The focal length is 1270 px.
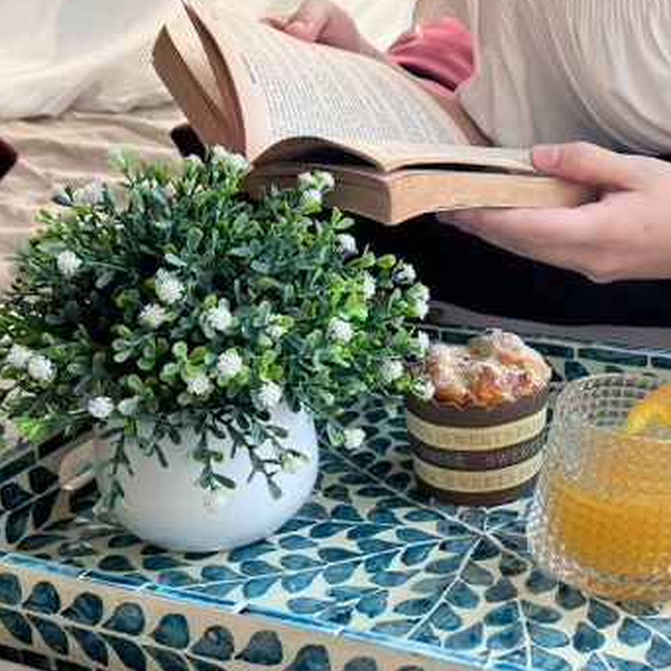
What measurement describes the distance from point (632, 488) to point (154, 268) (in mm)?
285

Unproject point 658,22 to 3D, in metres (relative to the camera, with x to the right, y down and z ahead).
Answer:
(0.25, -0.24, 0.97)

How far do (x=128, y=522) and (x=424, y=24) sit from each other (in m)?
0.75

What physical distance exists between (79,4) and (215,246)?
1.91m

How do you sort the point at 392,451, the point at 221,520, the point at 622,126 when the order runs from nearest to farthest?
the point at 221,520, the point at 392,451, the point at 622,126

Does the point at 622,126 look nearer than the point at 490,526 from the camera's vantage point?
No

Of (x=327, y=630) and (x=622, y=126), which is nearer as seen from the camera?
(x=327, y=630)

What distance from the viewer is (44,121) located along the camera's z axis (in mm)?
2101

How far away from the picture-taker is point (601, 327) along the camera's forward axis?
46.4 inches

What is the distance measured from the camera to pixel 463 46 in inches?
57.0

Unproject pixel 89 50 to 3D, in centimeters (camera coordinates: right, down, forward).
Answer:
(-44, -51, 234)

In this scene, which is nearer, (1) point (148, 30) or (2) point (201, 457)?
(2) point (201, 457)

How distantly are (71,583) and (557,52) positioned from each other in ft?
2.08

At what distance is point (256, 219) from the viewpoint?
28.6 inches

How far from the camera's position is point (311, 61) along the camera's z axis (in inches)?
37.9

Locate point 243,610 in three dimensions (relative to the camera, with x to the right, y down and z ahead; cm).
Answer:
(-4, 13, 62)

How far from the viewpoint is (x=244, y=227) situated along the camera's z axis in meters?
0.69

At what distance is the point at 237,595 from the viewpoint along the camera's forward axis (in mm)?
698

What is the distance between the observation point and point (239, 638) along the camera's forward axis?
0.63 meters

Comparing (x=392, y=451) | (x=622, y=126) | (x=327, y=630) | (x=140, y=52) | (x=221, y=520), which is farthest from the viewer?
(x=140, y=52)

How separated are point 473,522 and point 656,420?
0.13 meters

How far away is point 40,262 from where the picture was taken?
721 millimetres

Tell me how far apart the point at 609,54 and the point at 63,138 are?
1.15m
